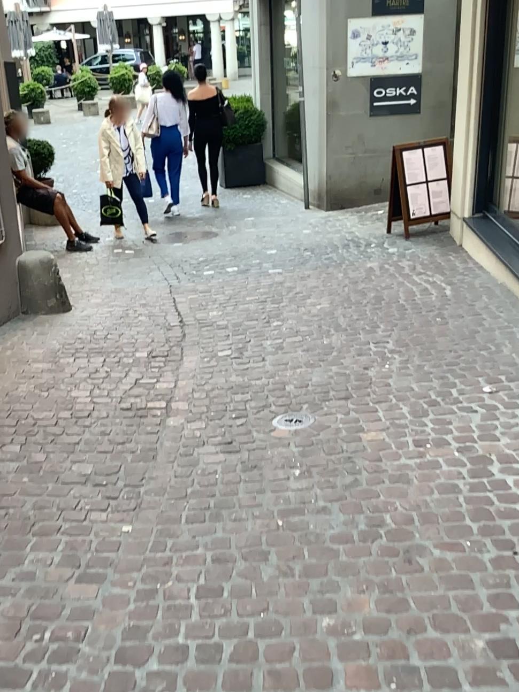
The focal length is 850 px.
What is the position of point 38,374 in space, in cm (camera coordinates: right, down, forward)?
(-126, 16, 482)

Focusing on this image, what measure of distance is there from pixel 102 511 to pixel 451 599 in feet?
4.54

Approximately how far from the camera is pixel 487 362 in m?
4.64

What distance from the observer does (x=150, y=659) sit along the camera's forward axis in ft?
7.78

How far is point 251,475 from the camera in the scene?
3.52m

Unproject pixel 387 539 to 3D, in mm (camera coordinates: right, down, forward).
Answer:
(446, 674, 2954)

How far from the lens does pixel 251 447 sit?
3798 mm

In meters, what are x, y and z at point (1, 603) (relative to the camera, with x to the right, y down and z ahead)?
(-0.82, 0.82, 2.65)

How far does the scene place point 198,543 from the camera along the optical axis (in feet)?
9.85

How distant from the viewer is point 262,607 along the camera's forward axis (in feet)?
8.52

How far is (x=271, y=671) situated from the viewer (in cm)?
229

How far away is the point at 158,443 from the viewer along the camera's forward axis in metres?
3.89

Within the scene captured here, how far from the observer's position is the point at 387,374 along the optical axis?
15.0 feet
